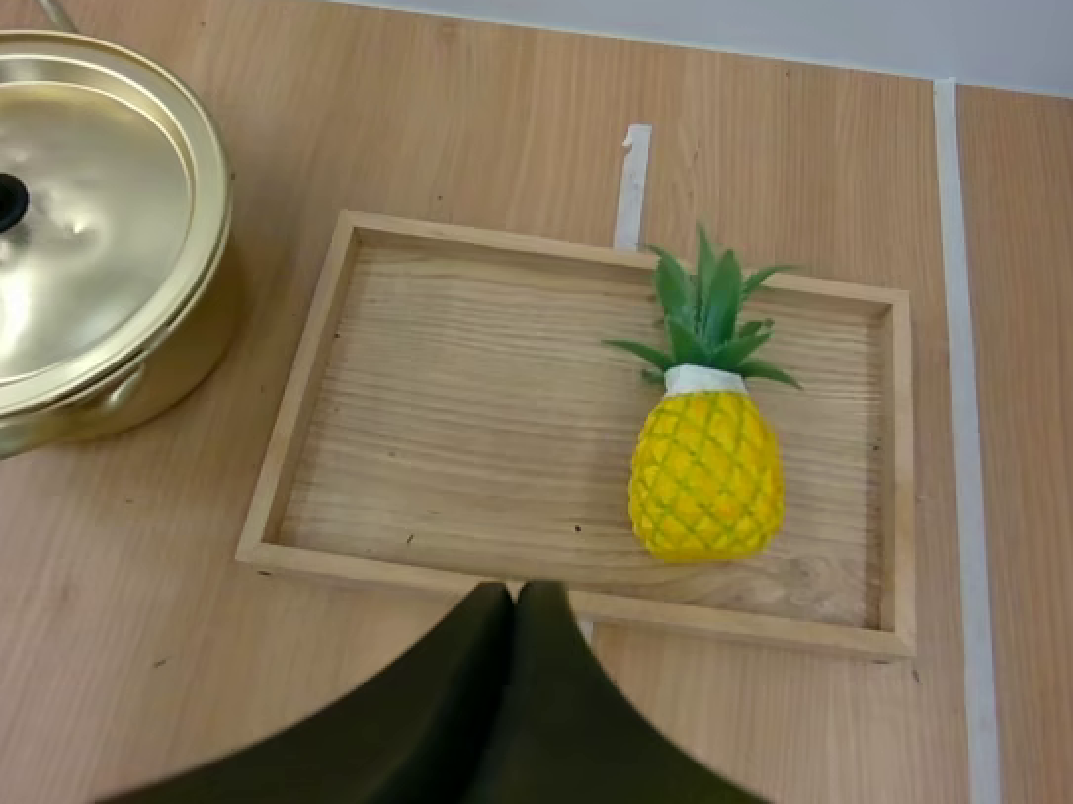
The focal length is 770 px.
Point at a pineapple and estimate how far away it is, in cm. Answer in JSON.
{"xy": [708, 490], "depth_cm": 26.3}
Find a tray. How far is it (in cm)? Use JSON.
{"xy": [457, 421], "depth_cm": 32.7}
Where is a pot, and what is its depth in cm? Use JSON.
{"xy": [101, 273], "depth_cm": 27.5}
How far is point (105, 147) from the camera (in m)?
0.29
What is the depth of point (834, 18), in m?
0.39
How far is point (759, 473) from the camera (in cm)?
26.9
